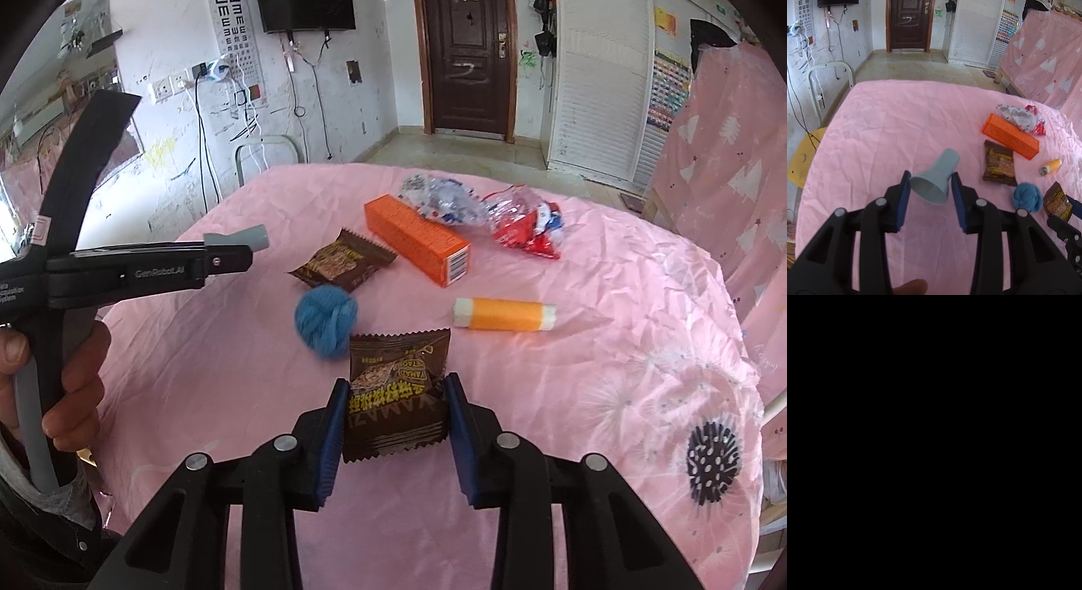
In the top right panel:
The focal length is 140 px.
* **the pale blue cup at pixel x=935, y=179 observed depth (cm):** 10
* **range delta the spot at pixel x=943, y=61 minus the spot at pixel x=829, y=69 (cm):** 118
* **farther object (the spot at pixel x=892, y=58 | the spot at pixel x=1036, y=91):** spot at pixel x=892, y=58
* **the spot at pixel x=951, y=47 camera range (cm):** 190
* **the spot at pixel x=1026, y=46 vs the spot at pixel x=835, y=192 nearer camera:** spot at pixel x=835, y=192
